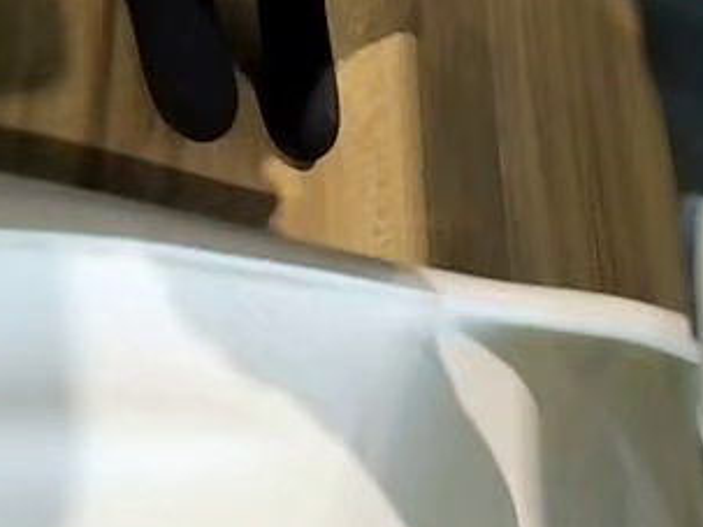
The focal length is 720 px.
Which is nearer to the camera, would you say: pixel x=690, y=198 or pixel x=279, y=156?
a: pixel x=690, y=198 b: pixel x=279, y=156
a
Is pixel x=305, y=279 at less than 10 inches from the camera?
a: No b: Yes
b
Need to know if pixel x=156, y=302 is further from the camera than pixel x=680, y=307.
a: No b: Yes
a
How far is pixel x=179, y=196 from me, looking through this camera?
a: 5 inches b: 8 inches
a
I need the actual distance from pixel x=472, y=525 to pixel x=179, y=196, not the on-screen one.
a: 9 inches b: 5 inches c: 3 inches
c
